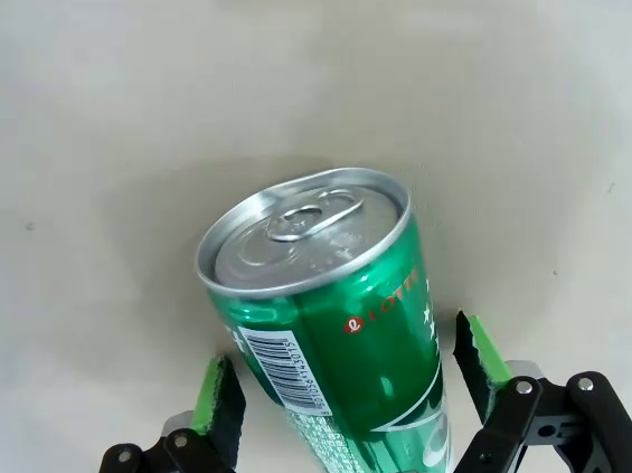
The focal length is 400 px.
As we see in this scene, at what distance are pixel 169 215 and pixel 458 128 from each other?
0.09 meters

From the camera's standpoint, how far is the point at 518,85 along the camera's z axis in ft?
0.35

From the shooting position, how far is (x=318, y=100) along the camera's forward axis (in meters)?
0.11

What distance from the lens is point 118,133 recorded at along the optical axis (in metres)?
0.11

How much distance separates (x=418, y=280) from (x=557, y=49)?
0.276 ft

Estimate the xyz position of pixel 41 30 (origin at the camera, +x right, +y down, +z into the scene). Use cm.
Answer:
(-8.2, -6.1, 8.9)

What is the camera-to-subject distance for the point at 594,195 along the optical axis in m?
0.12

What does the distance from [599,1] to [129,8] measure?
142mm

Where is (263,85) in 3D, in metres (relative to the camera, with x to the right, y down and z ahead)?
(-0.014, -0.041, 0.104)

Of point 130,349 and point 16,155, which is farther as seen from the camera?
point 130,349

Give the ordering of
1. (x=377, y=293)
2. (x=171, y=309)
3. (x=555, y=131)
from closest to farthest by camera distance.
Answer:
(x=377, y=293) < (x=555, y=131) < (x=171, y=309)

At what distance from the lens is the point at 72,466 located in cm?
20.2

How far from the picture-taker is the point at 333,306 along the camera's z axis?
0.09 m

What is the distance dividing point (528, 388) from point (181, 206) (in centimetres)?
11.2

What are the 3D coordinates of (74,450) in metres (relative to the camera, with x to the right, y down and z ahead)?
(-0.147, 0.127, 0.190)

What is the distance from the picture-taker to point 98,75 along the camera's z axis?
99mm

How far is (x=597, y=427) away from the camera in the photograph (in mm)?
73

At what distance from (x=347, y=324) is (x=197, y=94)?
73 mm

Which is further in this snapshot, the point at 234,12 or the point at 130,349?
the point at 130,349

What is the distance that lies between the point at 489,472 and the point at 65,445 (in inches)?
9.26

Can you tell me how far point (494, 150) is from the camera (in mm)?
116

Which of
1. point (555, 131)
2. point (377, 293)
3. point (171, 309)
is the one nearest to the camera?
point (377, 293)

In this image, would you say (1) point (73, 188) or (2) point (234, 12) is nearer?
(2) point (234, 12)
